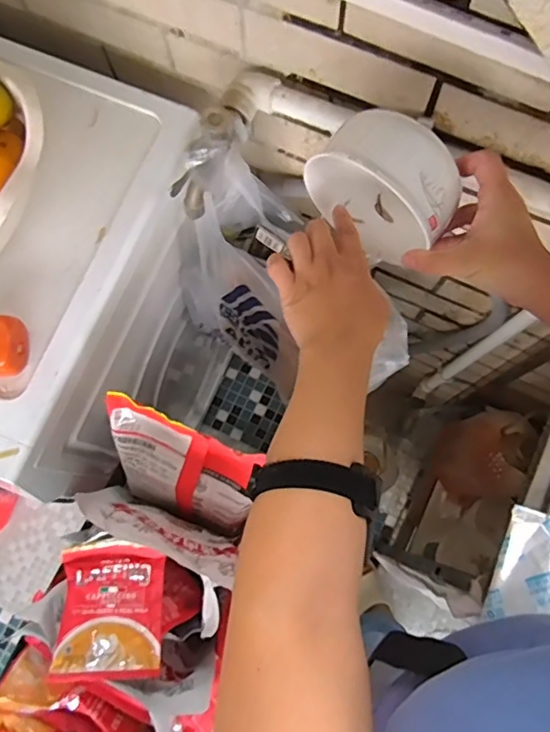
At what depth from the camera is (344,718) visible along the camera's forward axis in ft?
0.82

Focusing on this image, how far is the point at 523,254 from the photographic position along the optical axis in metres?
0.42

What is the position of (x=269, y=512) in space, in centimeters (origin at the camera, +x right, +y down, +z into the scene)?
(-0.4, 9.1, 34.1)

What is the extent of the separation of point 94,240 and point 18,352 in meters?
0.15

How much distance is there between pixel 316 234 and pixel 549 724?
1.202ft

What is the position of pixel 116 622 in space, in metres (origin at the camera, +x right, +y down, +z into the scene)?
(-0.136, 0.221, 0.469)

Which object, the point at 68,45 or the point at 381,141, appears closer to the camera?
the point at 381,141

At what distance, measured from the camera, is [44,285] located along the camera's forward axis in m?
0.60

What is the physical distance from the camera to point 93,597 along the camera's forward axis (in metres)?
0.47

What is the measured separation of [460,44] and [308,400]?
0.32 metres

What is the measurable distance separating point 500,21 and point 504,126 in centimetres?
10.7

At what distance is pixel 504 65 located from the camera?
18.15 inches

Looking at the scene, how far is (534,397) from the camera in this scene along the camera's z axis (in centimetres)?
105.6

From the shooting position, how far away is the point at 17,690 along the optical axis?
601 mm

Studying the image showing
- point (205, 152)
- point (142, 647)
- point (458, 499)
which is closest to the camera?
point (142, 647)

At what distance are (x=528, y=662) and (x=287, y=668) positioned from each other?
111mm

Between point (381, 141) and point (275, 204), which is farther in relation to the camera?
point (275, 204)

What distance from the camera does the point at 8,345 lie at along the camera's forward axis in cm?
54.6

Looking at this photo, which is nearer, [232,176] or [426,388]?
[232,176]

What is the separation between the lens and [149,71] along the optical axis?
694mm

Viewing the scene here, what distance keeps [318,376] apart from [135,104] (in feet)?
1.43

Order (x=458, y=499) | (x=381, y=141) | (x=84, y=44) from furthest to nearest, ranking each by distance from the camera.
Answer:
(x=458, y=499)
(x=84, y=44)
(x=381, y=141)

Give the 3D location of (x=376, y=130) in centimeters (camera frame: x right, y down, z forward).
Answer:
(7.5, -17.5, 41.6)
